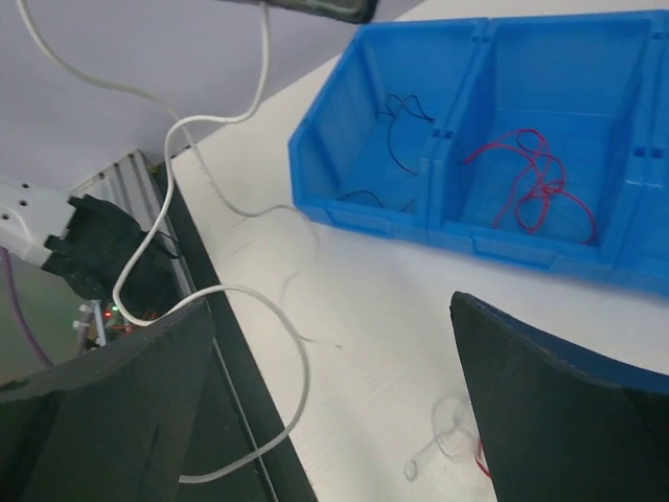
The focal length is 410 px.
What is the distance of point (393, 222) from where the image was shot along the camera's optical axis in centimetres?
39.5

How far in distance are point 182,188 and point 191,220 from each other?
7.2 cm

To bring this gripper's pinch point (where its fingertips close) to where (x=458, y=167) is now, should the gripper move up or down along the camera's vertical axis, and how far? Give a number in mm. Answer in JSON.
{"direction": "up", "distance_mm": 101}

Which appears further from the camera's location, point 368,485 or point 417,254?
point 417,254

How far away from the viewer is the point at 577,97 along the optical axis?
0.442m

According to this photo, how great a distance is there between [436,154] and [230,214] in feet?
1.000

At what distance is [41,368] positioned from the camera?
50.2 cm

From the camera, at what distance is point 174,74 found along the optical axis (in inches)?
25.24

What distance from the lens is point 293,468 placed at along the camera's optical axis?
359mm

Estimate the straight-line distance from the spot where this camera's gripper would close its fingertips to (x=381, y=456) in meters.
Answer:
0.248

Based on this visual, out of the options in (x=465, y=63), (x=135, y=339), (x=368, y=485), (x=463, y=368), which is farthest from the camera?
(x=465, y=63)

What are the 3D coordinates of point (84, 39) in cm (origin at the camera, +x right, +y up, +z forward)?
(-34.7, 29.9, 55.6)

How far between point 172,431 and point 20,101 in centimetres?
66.4

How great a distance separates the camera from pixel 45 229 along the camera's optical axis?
360mm

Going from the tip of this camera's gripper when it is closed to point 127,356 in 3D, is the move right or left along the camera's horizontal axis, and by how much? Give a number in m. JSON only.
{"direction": "left", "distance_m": 0.046}

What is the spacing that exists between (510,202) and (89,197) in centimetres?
42.6

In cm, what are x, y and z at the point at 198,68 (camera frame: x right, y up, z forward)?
(-22.2, 30.3, 65.2)

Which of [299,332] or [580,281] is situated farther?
[299,332]

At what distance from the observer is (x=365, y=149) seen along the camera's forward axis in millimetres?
528

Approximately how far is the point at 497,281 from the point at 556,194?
11.8 cm

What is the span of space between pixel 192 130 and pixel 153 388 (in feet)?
2.242

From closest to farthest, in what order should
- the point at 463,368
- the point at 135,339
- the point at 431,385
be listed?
1. the point at 135,339
2. the point at 463,368
3. the point at 431,385

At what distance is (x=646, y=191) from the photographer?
0.281m

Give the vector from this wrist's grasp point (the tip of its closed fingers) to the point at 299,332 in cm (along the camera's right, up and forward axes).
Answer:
(-3.6, -6.1, 27.6)

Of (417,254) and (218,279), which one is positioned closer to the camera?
(417,254)

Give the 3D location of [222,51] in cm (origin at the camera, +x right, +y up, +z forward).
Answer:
(-18.3, 32.9, 65.1)

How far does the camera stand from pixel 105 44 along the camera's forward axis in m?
0.571
